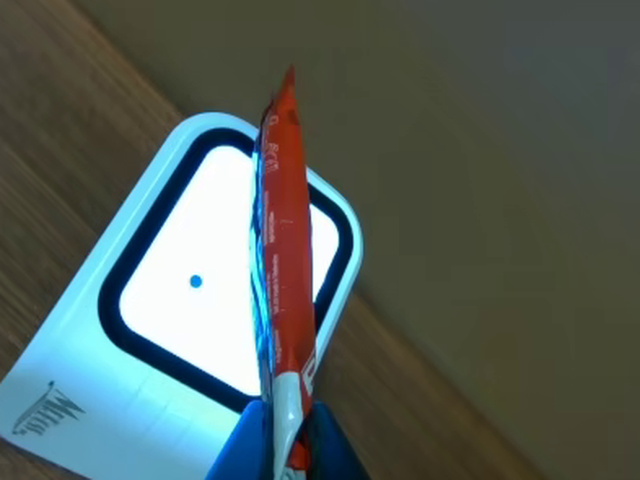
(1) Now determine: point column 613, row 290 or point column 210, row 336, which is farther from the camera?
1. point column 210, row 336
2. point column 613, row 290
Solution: 2. point column 613, row 290
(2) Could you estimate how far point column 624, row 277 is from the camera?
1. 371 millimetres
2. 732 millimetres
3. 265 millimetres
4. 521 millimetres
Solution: 3. 265 millimetres
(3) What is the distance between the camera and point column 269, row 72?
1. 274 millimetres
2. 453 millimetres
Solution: 1. 274 millimetres
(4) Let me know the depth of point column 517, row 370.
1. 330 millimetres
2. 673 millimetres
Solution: 1. 330 millimetres
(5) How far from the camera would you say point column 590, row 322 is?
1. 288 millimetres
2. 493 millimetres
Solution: 1. 288 millimetres
